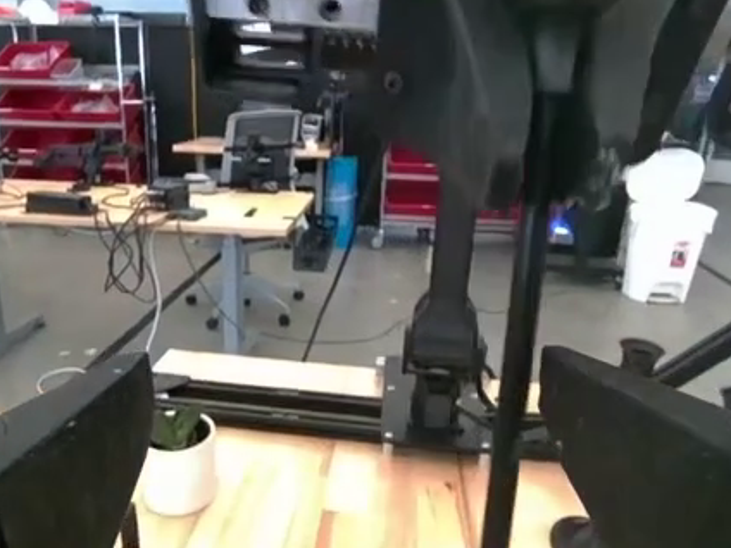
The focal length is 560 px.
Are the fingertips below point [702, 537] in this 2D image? no
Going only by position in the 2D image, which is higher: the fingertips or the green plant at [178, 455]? the fingertips
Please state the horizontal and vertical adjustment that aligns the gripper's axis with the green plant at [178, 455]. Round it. left by 13cm / down by 28cm
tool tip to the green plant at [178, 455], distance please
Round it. ~45cm
